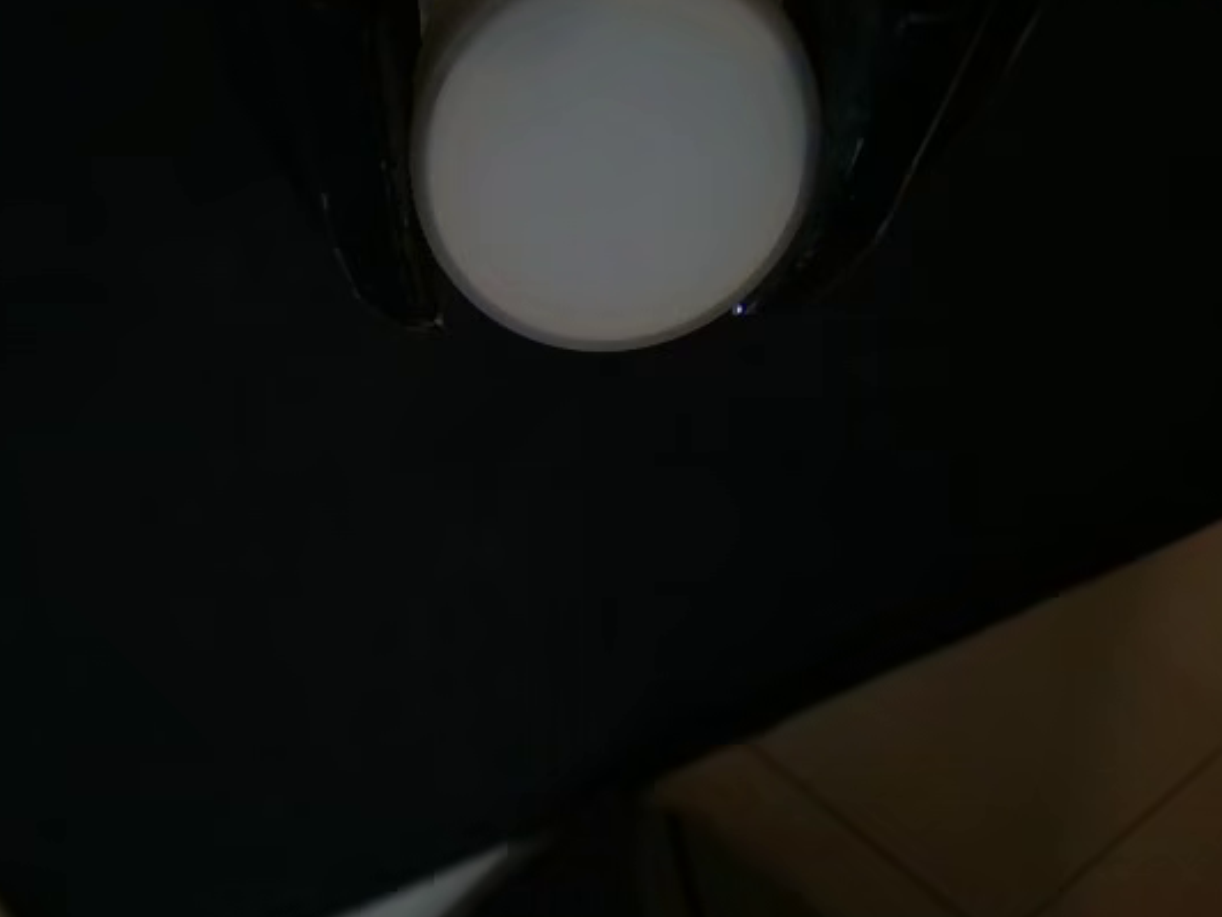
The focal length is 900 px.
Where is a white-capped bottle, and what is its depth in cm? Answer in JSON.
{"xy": [609, 152], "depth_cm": 7.4}
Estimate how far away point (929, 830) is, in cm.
82.4
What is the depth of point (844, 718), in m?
0.795
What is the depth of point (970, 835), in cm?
82.7
